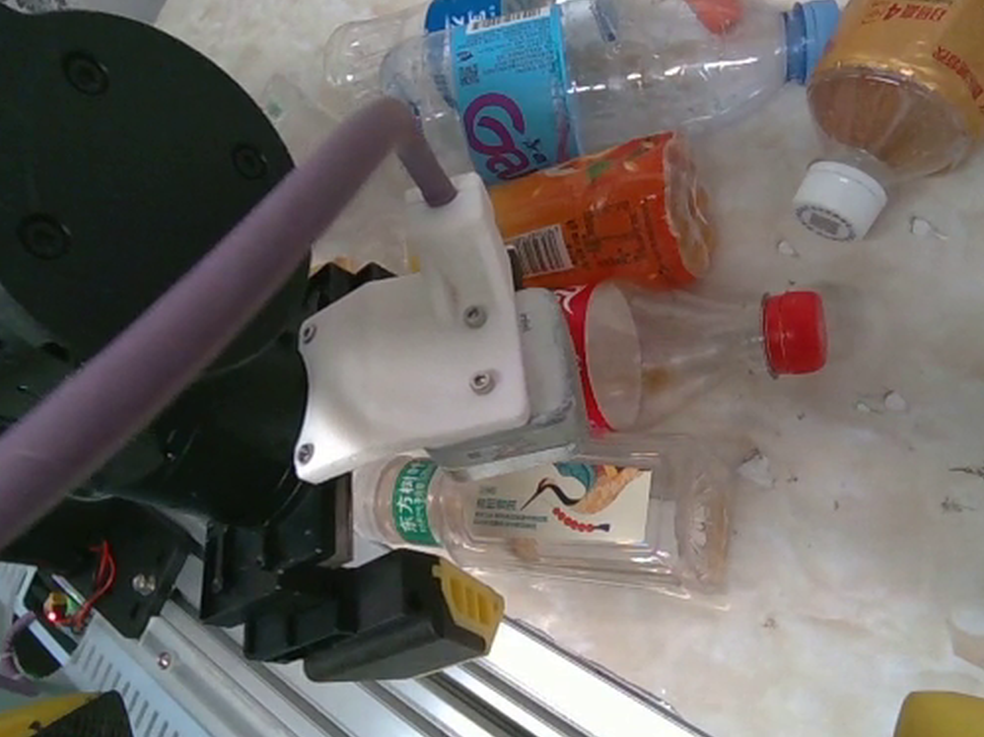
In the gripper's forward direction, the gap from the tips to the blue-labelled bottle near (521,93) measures 28.5 cm.
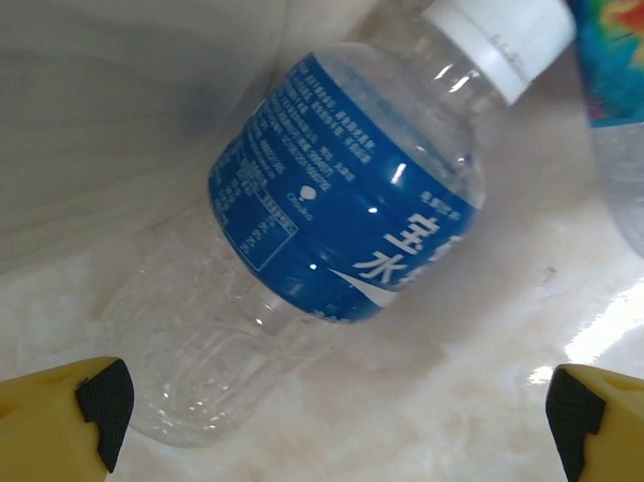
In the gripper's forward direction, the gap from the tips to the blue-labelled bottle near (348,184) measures 1.4 cm.
